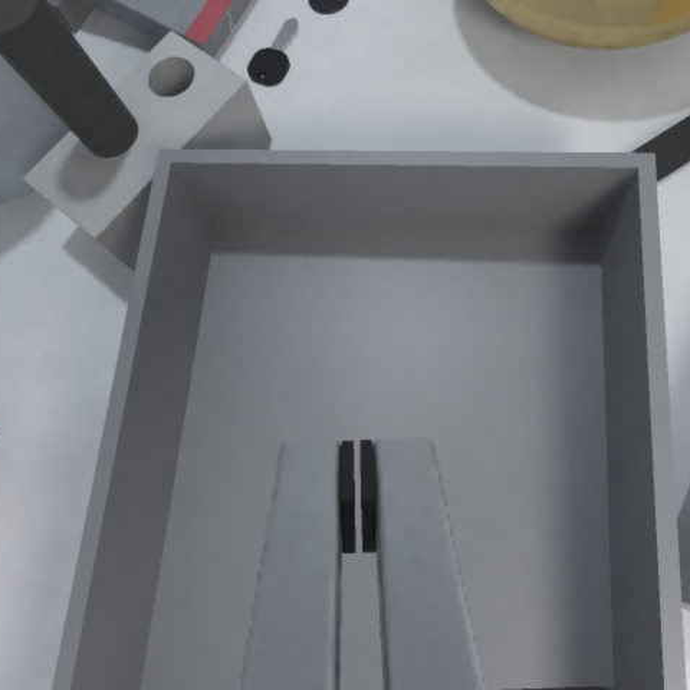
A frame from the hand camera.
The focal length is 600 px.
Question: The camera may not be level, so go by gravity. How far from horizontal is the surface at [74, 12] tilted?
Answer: About 90°

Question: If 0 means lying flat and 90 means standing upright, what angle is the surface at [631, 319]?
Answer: About 90°

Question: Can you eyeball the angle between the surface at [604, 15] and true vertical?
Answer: About 90°

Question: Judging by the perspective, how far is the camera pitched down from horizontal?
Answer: About 72°

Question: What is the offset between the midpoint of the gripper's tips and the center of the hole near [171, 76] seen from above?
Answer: About 20.7 cm

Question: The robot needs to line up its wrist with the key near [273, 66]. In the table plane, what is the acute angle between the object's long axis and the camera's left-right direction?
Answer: About 65°

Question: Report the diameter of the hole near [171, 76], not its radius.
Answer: About 2.2 cm

